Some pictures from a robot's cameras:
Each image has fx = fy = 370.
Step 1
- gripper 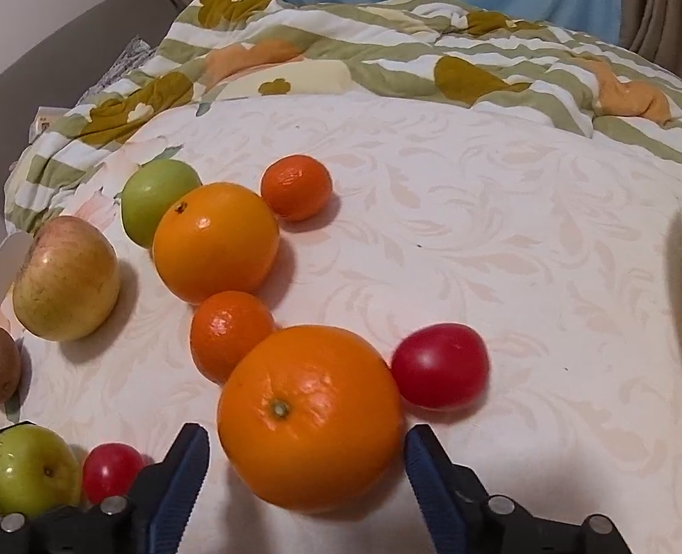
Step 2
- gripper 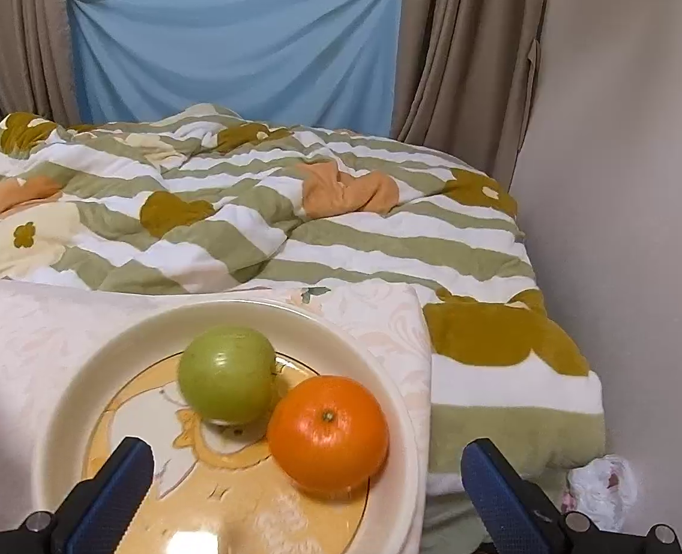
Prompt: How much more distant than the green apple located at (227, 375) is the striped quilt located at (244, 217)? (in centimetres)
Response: 43.5 cm

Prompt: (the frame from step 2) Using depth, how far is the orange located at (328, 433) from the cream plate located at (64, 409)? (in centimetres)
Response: 14.9 cm

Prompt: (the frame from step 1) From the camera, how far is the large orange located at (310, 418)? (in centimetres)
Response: 8.9 cm

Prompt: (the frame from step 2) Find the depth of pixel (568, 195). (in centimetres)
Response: 78.3 cm

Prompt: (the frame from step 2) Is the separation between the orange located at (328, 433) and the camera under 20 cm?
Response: Yes

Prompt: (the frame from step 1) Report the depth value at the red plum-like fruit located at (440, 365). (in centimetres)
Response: 11.0 cm

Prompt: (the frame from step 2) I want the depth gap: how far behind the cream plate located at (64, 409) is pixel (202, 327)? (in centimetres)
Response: 6.8 cm

